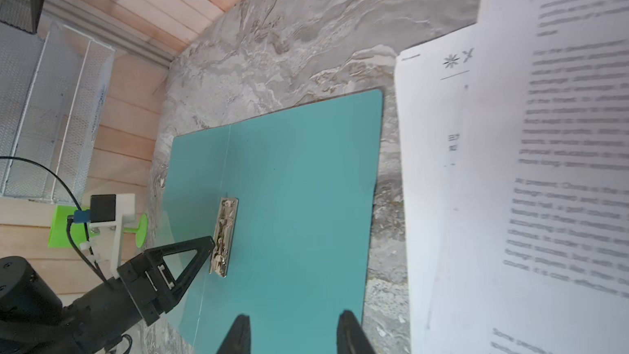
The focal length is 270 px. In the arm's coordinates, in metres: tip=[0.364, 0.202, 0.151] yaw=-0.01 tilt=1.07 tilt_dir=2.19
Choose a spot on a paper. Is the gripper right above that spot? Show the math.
Paper: pixel (566, 307)
Spot straight below the gripper: (431, 300)
Error right in the image ~ 0.065 m
Error up in the image ~ 0.002 m
Image right, in the arm's axes = (cos(yaw), sin(yaw)) = (cos(-0.01), sin(-0.01)) = (1.000, -0.010)
Image up, in the arm's axes = (-sin(yaw), cos(yaw)) = (0.010, 1.000)
Move = error right * image right + error up * image up = 0.065 * (1.000, -0.010) + 0.002 * (0.010, 1.000) = (0.065, 0.001) m
Goal = tip + move = (0.364, 0.202) + (0.065, 0.001) = (0.429, 0.203) m
Distance to move = sqrt(0.065**2 + 0.001**2) = 0.065 m
Lined up (within 0.02 m)? 0.065 >= 0.02, so no
